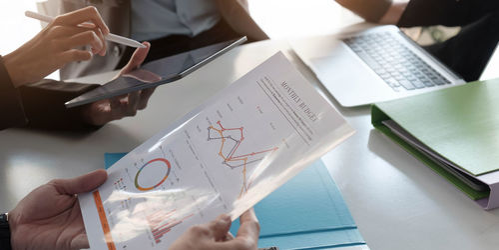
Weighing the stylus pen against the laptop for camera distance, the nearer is the stylus pen.
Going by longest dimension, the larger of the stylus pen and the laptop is the laptop.
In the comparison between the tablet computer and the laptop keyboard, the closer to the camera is the tablet computer.
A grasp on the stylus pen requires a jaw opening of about 0.9 cm.
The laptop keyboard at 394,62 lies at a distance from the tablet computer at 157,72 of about 38.7 cm.
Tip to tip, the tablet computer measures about 25.4 cm.
